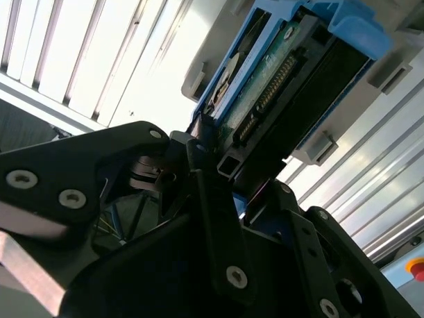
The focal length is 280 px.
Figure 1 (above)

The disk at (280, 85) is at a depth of 10.8 cm.
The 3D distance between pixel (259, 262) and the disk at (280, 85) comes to 6.7 cm.
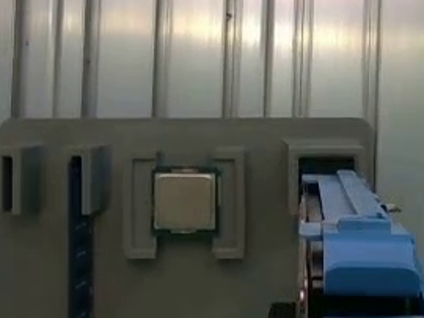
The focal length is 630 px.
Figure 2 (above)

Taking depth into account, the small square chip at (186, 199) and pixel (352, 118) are 10.1 cm apart.
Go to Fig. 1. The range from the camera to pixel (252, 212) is 13.3 cm.
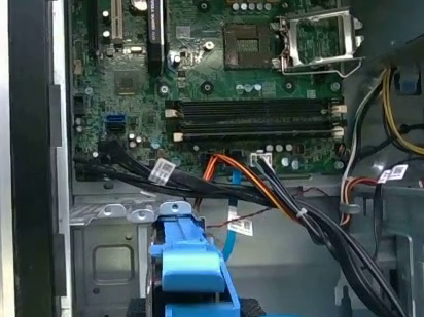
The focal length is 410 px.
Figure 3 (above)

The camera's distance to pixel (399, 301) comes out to 27.8 cm.
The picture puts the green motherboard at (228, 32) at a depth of 37.3 cm.
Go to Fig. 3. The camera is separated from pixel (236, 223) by 32.0 cm.
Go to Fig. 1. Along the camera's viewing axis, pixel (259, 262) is 8.4 cm out.
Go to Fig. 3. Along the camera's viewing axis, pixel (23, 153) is 19.1 cm out.
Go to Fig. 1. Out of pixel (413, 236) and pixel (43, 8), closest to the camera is pixel (43, 8).
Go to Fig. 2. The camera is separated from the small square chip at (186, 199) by 34.2 cm.
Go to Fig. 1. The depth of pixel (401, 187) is 40.3 cm.
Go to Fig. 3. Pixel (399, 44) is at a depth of 31.9 cm.
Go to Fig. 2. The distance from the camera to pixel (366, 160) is 33.6 cm.
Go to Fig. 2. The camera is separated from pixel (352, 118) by 34.1 cm.
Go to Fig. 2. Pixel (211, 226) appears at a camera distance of 34.2 cm.
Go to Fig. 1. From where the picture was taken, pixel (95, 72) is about 33.3 cm away.
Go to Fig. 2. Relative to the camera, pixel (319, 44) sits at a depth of 34.7 cm.
